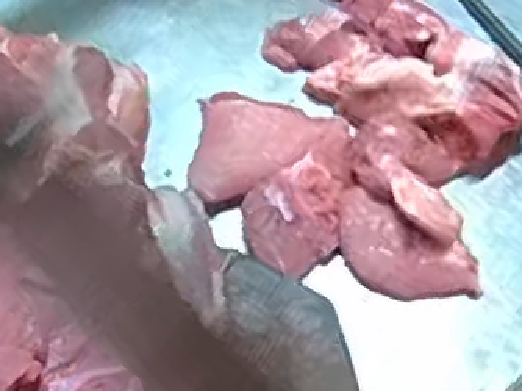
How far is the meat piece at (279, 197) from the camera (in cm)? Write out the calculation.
Edges: (293, 106), (263, 262)
Actual size ≈ 12.5 cm
Size in the image = √((293 − 263)² + (262 − 106)²) = 159 px
Focal length ≈ 940 px
Depth = focal length × actual size / size in the image = 940 × 12.5 / 159 = 73.9 cm
